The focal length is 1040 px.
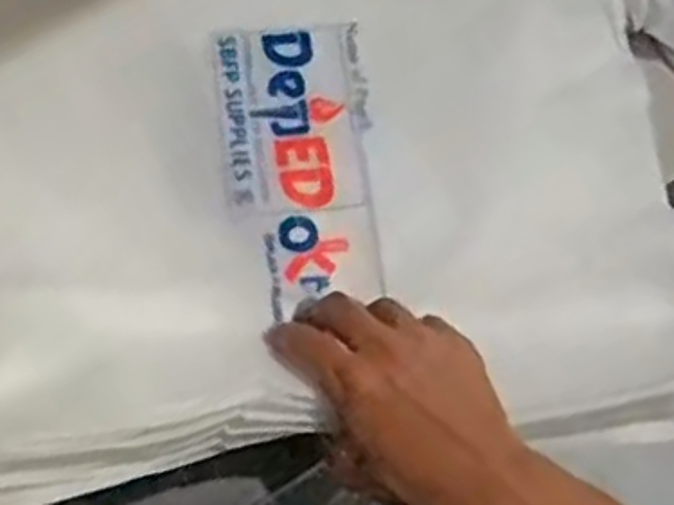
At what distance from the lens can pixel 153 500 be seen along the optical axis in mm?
552

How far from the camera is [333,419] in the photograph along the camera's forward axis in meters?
0.52

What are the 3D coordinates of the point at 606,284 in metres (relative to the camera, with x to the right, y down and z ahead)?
(0.154, 0.019, 0.620)

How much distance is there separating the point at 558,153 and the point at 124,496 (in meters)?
0.33

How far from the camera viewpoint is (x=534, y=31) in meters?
0.66

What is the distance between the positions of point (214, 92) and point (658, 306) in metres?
0.29

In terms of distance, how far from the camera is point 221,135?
632 millimetres

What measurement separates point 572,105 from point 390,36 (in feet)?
0.39

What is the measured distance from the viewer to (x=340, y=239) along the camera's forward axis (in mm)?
620

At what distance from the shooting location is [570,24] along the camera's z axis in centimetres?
65.8

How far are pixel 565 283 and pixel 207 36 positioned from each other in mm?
266

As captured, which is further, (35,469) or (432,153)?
(432,153)

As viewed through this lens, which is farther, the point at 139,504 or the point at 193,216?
the point at 193,216

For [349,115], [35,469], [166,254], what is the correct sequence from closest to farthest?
[35,469], [166,254], [349,115]

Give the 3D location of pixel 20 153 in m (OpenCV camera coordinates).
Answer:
(-0.185, -0.058, 0.591)

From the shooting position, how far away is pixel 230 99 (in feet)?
2.11

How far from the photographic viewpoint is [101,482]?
516 millimetres

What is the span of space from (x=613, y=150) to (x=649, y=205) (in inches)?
1.59

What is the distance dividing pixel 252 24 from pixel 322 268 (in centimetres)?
16.8

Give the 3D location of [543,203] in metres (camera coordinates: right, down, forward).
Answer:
(0.122, -0.029, 0.638)

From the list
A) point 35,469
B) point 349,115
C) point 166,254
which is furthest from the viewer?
point 349,115

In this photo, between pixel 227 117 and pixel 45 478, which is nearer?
pixel 45 478

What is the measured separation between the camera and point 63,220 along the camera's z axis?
1.909ft
